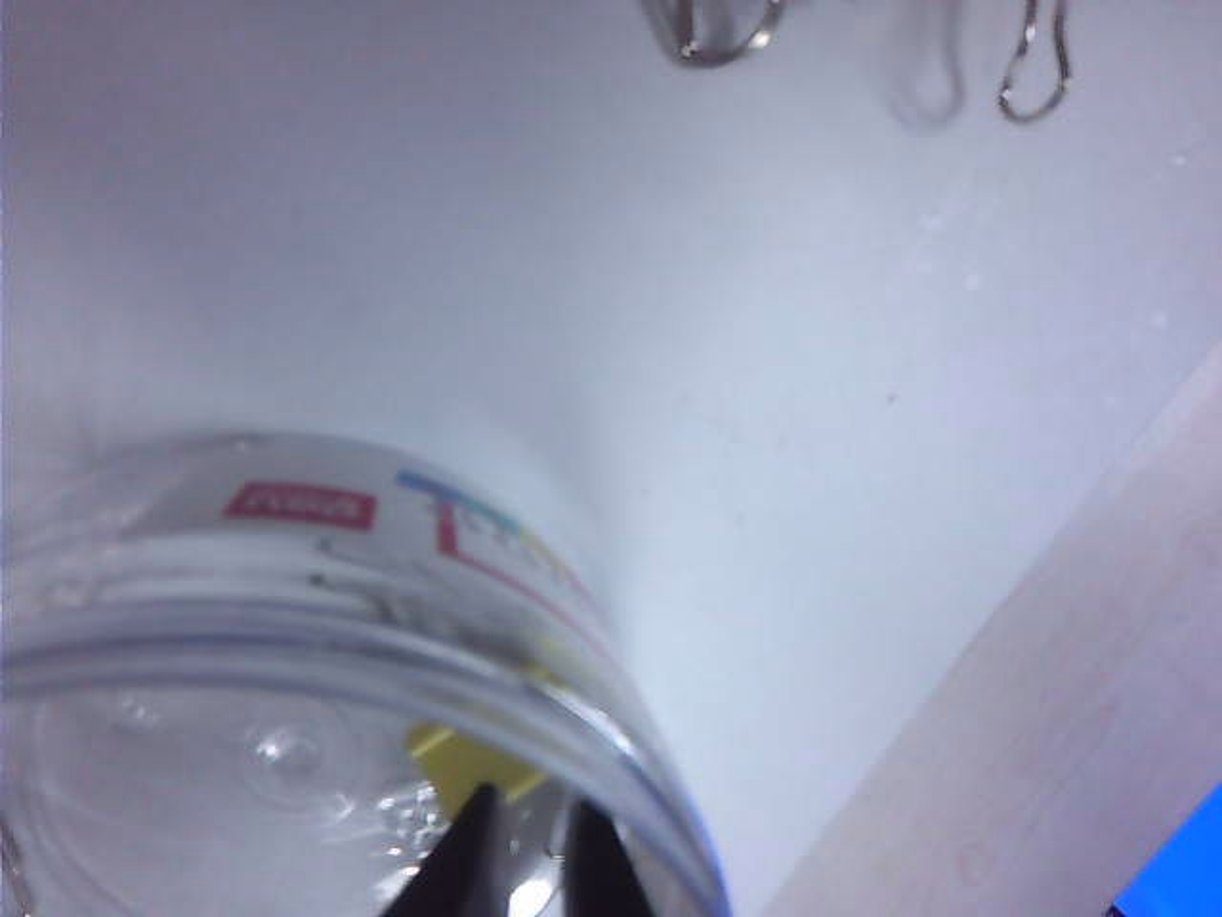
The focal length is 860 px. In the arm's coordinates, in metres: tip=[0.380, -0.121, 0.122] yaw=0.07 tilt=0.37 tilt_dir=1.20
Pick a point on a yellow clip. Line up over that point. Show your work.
Yellow clip: at (463, 759)
Where the gripper would land: (528, 685)
Gap right in the image ≈ -0.010 m
Gap up in the image ≈ -0.015 m
Image right, in the arm's axes = (cos(yaw), sin(yaw)) = (cos(0.07), sin(0.07)) = (0.998, 0.070)
Image up, in the arm's axes = (-sin(yaw), cos(yaw)) = (-0.070, 0.998)
Move = gap right · image right + gap up · image up = -0.010 · (0.998, 0.070) + (-0.015) · (-0.070, 0.998) = (-0.009, -0.016) m
New position = tip + move = (0.380, -0.121) + (-0.009, -0.016) = (0.371, -0.137) m
Length of the move = √((-0.009)² + (-0.016)²) = 0.018 m
Lined up already (within 0.02 m)? 0.018 < 0.02, so yes
